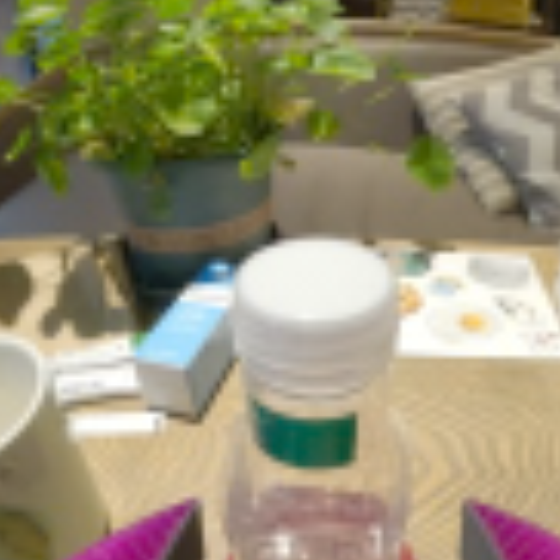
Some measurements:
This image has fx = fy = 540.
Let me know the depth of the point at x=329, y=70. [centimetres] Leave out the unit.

33.1

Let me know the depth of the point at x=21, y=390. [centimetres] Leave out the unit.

23.1

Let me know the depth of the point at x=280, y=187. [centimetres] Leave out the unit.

112.0

